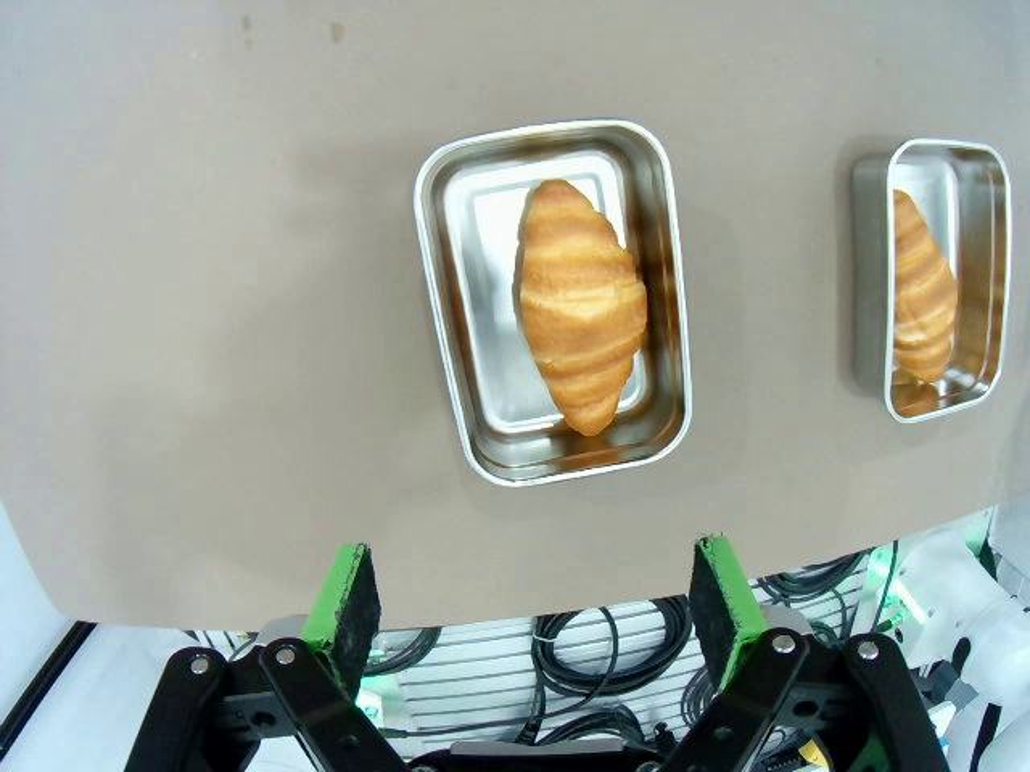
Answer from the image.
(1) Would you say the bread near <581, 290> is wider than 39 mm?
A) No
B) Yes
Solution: B)
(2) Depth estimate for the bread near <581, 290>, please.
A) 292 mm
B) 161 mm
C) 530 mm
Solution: A)
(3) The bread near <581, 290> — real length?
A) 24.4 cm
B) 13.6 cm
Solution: B)
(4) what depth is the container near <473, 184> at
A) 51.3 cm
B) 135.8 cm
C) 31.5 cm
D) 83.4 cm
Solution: C)
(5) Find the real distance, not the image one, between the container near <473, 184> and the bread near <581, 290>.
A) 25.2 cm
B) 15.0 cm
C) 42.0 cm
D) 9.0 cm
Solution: D)
